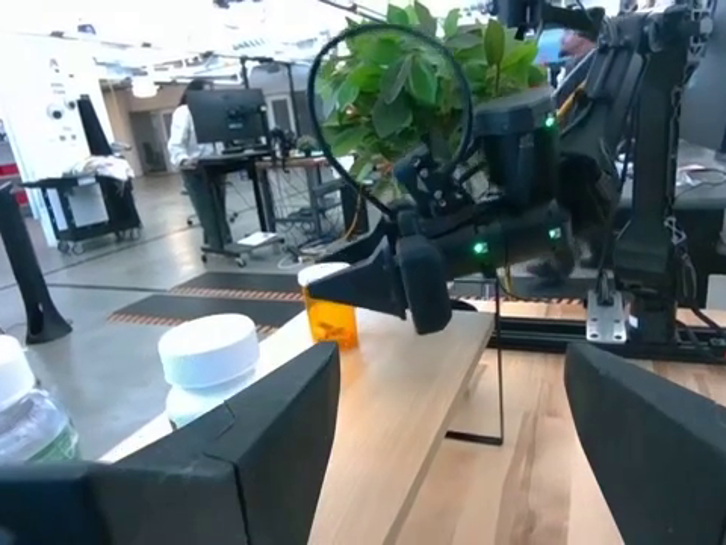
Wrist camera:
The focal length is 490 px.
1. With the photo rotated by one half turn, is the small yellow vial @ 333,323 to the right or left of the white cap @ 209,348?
left
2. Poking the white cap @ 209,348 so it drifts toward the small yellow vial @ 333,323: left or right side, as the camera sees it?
left
